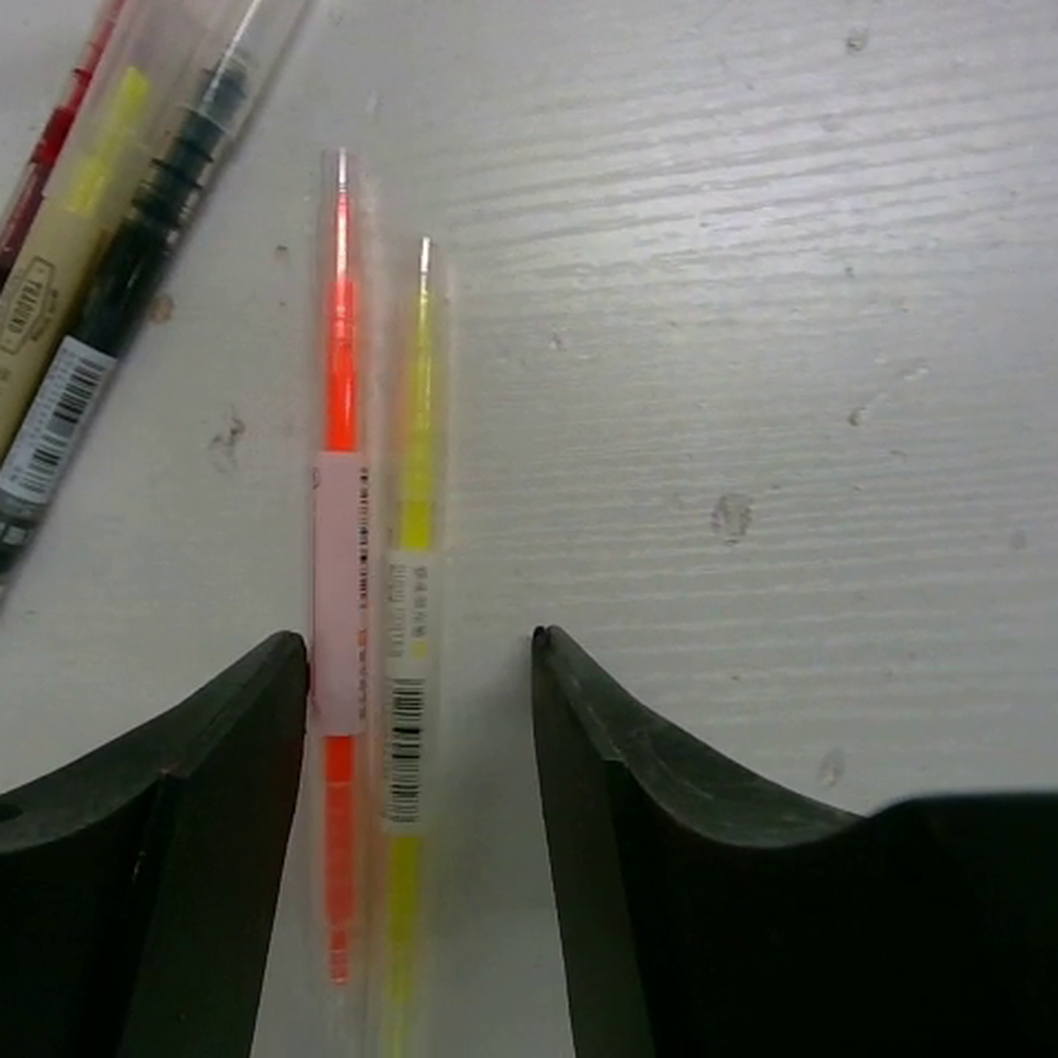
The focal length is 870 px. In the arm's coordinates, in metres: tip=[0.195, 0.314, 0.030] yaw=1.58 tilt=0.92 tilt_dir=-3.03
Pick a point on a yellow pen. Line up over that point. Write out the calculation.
Yellow pen: at (413, 571)
Where the gripper would land: (423, 645)
Gap right in the image ≈ -0.002 m
Gap up in the image ≈ 0.013 m
Image right, in the arm's axes = (cos(yaw), sin(yaw)) = (cos(1.58), sin(1.58)) = (-0.009, 1.000)
Image up, in the arm's axes = (-sin(yaw), cos(yaw)) = (-1.000, -0.009)
Move = gap right * image right + gap up * image up = -0.002 * (-0.009, 1.000) + 0.013 * (-1.000, -0.009) = (-0.013, -0.002) m
Target = tip + move = (0.195, 0.314) + (-0.013, -0.002) = (0.182, 0.312) m
Length of the move = sqrt((-0.013)^2 + (-0.002)^2) = 0.013 m
Lined up already (within 0.02 m)? 0.013 < 0.02, so yes
